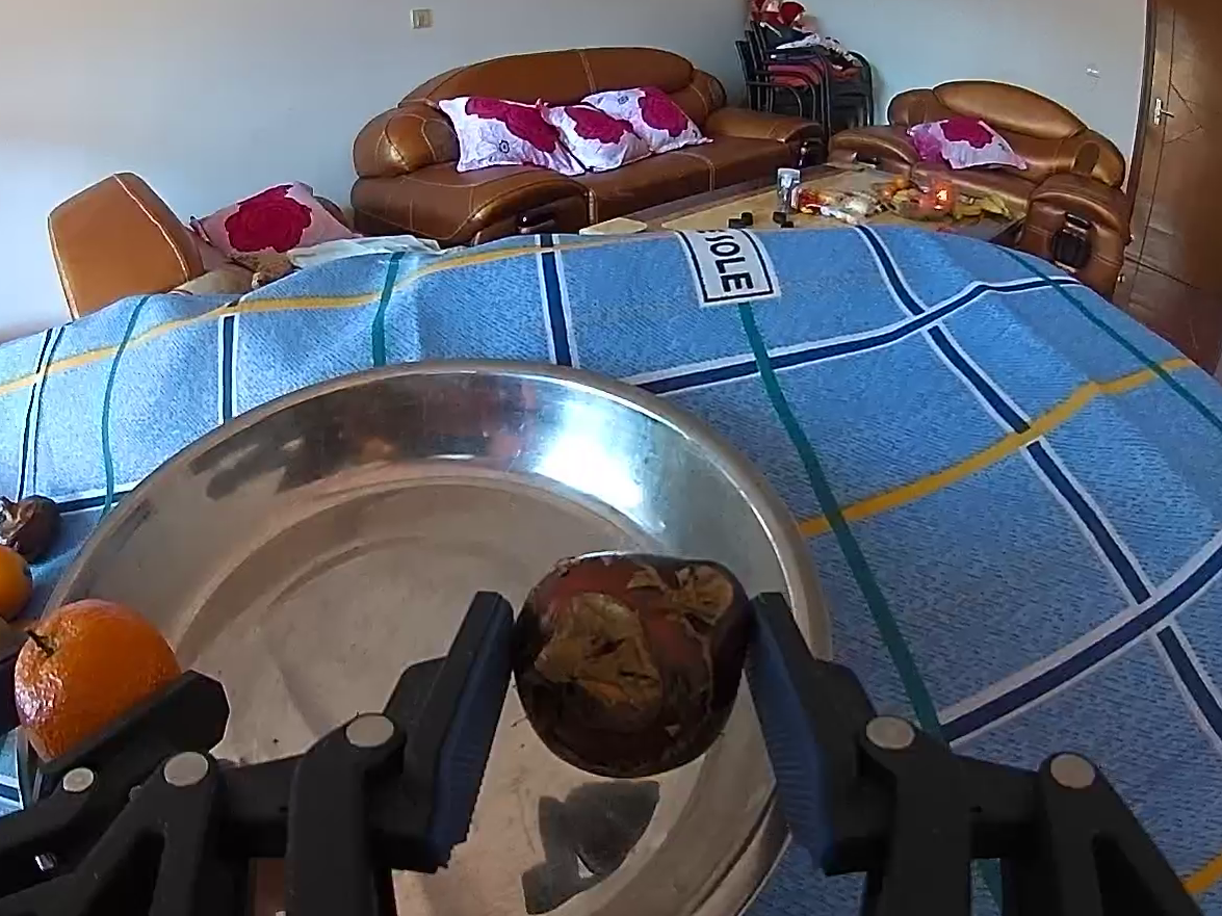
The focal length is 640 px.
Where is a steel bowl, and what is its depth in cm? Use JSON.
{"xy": [307, 552], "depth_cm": 21.1}
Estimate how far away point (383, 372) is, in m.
0.23
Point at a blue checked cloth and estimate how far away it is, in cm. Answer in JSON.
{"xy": [1064, 547], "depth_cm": 16.3}
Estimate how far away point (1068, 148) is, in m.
2.43
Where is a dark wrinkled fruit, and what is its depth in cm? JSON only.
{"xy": [625, 646], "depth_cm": 10.4}
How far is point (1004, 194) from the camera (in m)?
2.26
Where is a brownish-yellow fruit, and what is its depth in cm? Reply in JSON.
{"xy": [94, 660], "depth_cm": 9.5}
